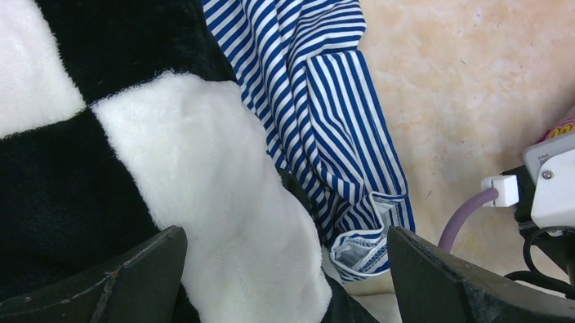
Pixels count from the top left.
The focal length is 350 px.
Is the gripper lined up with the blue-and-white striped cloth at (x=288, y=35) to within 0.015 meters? No
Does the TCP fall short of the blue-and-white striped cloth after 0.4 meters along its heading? No
